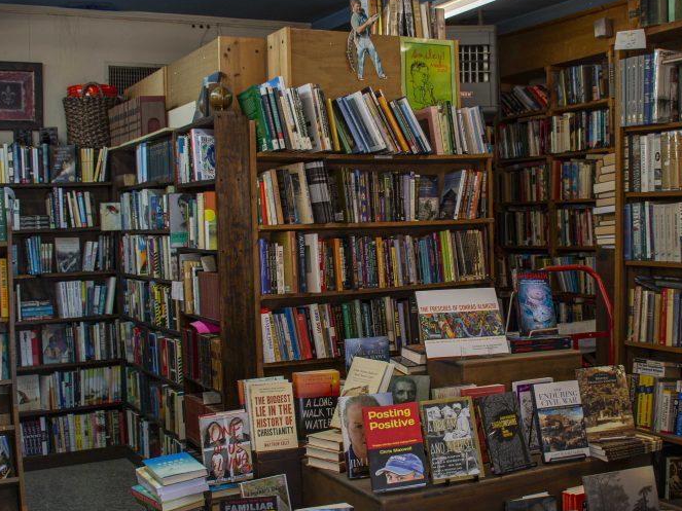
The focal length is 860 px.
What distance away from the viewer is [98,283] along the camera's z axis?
6.91 metres

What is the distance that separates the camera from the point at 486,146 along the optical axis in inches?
188

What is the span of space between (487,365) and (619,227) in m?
1.63

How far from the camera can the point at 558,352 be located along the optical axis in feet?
10.3

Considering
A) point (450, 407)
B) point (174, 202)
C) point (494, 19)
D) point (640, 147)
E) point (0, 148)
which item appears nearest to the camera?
point (450, 407)

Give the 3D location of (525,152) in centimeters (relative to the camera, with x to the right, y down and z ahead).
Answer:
(163, -91, 752)

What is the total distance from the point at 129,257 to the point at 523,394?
4420 mm

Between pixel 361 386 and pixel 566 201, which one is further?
pixel 566 201

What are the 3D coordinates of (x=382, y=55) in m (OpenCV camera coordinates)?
(0.23, -1.10, 4.71)

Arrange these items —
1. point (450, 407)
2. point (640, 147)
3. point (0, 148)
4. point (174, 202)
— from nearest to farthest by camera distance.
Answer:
point (450, 407)
point (640, 147)
point (174, 202)
point (0, 148)

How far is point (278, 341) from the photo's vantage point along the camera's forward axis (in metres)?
4.34

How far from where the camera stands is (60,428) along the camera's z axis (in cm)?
657

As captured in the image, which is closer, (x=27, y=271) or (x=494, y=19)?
(x=27, y=271)

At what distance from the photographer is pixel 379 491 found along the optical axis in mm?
2546

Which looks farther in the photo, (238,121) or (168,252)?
(168,252)

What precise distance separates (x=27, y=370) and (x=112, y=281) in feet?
2.94

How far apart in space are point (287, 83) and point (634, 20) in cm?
179

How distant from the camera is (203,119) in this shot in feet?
15.8

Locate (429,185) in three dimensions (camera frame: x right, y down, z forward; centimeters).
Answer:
(48, -38, 464)

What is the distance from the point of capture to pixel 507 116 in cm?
774

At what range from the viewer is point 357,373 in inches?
122

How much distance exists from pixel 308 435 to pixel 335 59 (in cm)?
225

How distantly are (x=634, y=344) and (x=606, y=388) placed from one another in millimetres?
1409
